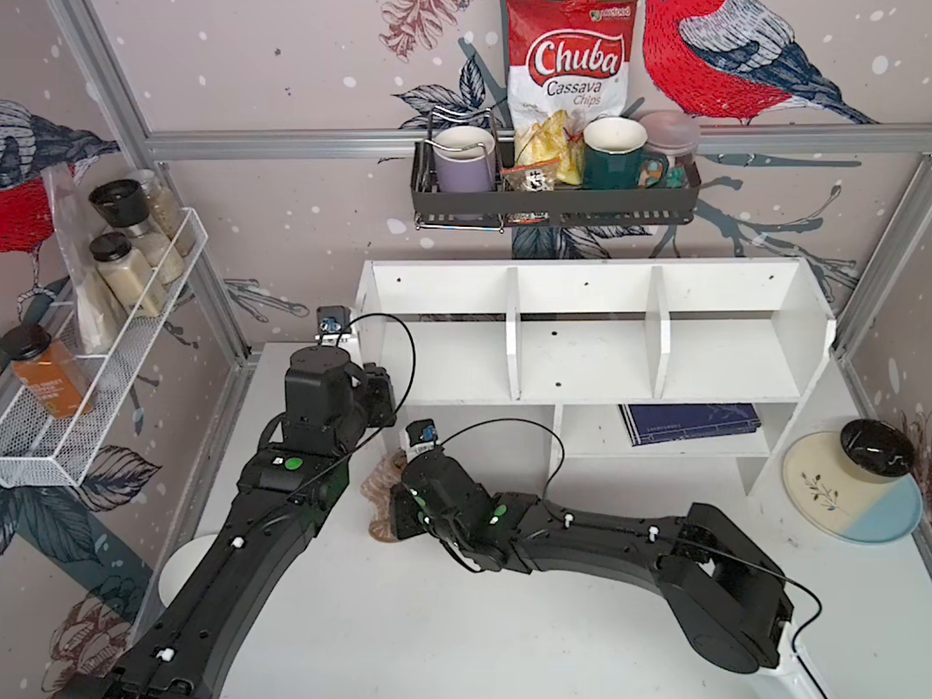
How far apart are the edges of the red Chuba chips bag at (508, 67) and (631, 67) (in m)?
0.168
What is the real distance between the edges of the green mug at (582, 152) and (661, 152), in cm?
10.7
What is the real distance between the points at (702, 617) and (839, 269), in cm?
92.0
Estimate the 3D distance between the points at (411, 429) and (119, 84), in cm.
62.5
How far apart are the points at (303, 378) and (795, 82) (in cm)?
82.1
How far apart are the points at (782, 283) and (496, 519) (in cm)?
50.0
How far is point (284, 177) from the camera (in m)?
1.028
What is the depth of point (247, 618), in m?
0.486
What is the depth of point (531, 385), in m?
0.843
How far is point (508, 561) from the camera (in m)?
0.688
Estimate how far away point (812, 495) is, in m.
1.010
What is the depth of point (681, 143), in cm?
84.8
